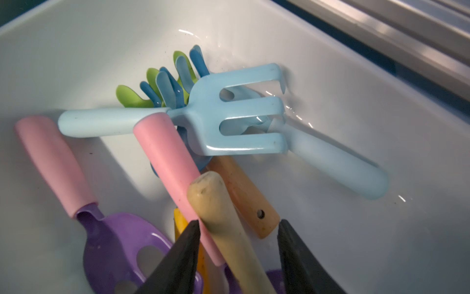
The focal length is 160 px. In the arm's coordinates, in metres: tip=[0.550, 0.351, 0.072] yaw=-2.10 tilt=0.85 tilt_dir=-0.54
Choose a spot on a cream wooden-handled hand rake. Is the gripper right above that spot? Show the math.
Cream wooden-handled hand rake: at (211, 193)
Going straight down, the gripper lands at: (235, 234)
Offset right in the image ≈ -0.013 m
Offset up in the image ≈ 0.020 m
Image right, in the arm's axes = (cos(yaw), sin(yaw)) = (cos(-2.10), sin(-2.10)) = (-0.505, -0.863)
Image up, in the arm's axes = (-sin(yaw), cos(yaw)) = (0.863, -0.505)
Move = offset right · image right + offset up · image up = -0.013 · (-0.505, -0.863) + 0.020 · (0.863, -0.505) = (0.024, 0.001) m
Goal = tip + move = (0.550, 0.351) + (0.024, 0.001) = (0.574, 0.352) m
Distance to move = √(0.024² + 0.001²) = 0.024 m
Lined up (within 0.02 m)? 0.024 ≥ 0.02, so no
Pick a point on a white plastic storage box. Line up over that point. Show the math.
White plastic storage box: at (330, 76)
Going straight down, the gripper lands at: (235, 234)
Offset right in the image ≈ 0.074 m
Offset up in the image ≈ 0.103 m
Image right, in the arm's axes = (cos(yaw), sin(yaw)) = (cos(-2.10), sin(-2.10)) = (-0.505, -0.863)
Image up, in the arm's axes = (-sin(yaw), cos(yaw)) = (0.863, -0.505)
Move = offset right · image right + offset up · image up = 0.074 · (-0.505, -0.863) + 0.103 · (0.863, -0.505) = (0.052, -0.116) m
Goal = tip + move = (0.550, 0.351) + (0.052, -0.116) = (0.602, 0.235) m
Distance to move = √(0.052² + (-0.116)²) = 0.127 m
Lined up before the move (within 0.02 m)? 0.127 ≥ 0.02, so no
